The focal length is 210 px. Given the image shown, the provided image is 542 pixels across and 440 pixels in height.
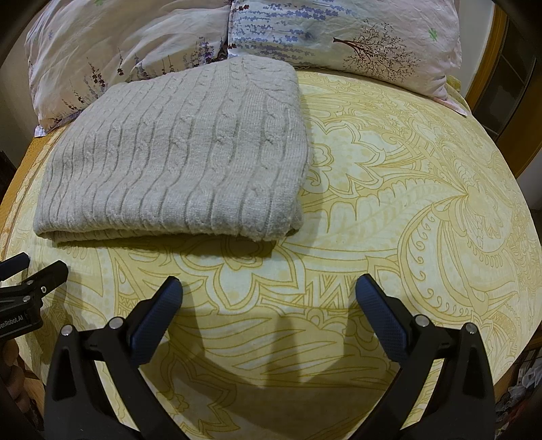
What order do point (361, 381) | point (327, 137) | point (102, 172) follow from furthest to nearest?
point (327, 137)
point (102, 172)
point (361, 381)

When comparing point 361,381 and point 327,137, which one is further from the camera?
point 327,137

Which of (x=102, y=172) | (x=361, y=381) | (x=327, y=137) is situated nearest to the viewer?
(x=361, y=381)

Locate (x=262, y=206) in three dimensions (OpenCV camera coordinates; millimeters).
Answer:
(-3, -6, 89)

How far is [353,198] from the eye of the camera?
5.48 inches

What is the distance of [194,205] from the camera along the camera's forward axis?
0.297 ft

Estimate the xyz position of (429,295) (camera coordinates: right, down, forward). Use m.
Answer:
(0.108, 0.050, 0.105)

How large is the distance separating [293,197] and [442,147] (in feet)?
0.753

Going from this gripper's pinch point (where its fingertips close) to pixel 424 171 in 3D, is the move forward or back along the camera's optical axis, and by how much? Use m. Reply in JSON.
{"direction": "forward", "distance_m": 0.027}

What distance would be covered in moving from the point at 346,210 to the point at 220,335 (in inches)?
4.36

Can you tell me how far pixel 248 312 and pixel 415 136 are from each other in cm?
24.1

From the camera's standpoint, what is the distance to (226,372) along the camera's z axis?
88 millimetres

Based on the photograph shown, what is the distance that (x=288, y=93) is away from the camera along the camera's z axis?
5.10 inches

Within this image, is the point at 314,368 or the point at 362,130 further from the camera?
the point at 362,130

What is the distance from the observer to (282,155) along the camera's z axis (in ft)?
0.352

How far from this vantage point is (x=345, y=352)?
9.3 cm

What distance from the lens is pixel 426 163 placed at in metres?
0.161

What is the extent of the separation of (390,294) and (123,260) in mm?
174

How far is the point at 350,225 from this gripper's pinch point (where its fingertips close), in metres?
0.061

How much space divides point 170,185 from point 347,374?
0.462ft

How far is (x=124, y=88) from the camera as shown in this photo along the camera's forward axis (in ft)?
0.501

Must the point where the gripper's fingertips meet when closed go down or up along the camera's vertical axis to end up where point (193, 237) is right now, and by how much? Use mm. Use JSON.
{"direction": "up", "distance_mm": 26}

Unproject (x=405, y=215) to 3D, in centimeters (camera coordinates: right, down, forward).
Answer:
(10.2, -0.4, 13.3)

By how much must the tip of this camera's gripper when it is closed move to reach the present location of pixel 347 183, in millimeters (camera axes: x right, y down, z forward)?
(56, -64, 16)

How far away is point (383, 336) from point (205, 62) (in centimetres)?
36.4

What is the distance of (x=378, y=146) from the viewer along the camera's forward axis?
0.166 metres
